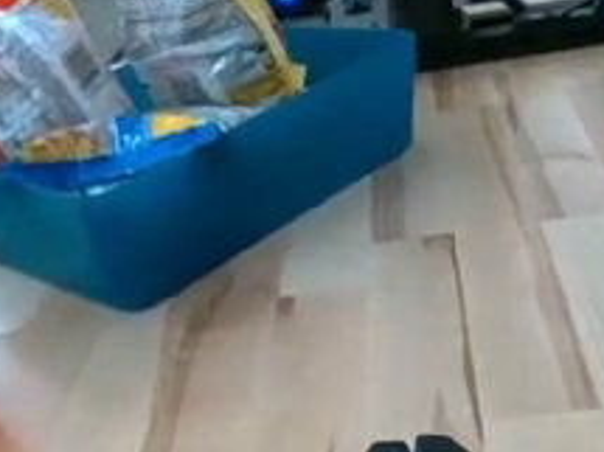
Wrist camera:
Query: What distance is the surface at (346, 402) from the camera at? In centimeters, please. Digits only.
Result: 35.5
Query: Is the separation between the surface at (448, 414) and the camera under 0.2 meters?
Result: No.
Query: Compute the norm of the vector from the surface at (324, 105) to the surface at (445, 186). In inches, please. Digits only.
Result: 3.3
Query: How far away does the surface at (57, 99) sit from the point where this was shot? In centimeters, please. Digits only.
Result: 53.5
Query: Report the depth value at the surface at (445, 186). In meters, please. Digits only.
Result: 0.522
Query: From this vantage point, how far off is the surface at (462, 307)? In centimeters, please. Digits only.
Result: 40.2
